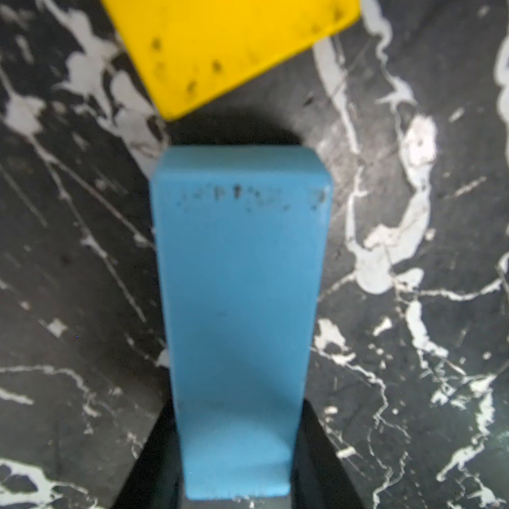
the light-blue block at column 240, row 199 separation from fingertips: 0.07 m
